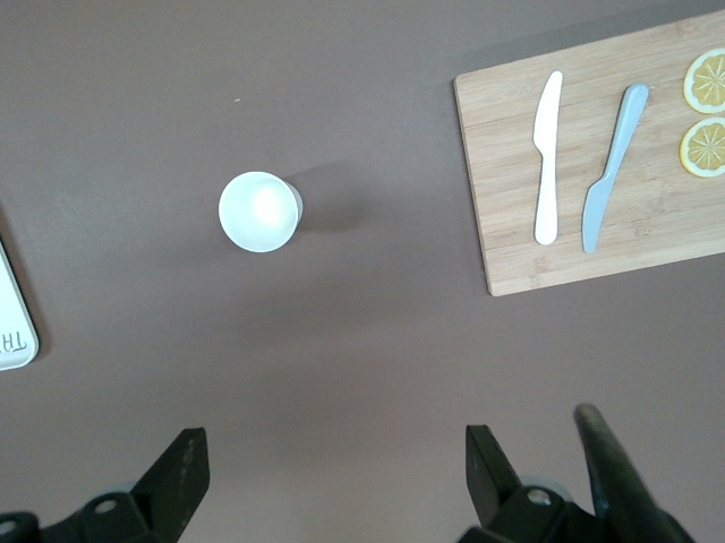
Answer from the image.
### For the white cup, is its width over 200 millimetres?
No.

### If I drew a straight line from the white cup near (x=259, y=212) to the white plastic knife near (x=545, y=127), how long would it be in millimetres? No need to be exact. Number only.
307

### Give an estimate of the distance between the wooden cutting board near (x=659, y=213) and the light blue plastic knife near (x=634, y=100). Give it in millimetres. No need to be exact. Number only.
120

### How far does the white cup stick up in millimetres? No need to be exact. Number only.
77

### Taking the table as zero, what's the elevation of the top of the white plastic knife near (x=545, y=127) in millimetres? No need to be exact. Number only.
17

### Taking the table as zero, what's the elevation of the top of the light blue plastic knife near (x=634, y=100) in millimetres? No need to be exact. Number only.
18

